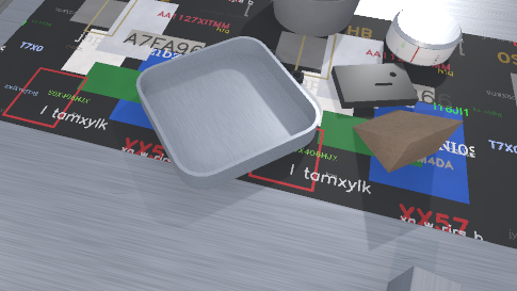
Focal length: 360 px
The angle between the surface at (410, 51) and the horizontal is 90 deg.
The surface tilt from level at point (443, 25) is 0 deg.
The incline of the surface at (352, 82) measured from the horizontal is 0 deg.
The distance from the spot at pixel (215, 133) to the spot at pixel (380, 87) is 21 cm.
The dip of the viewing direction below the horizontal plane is 55 deg.
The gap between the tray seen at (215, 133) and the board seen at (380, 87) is 4 cm.
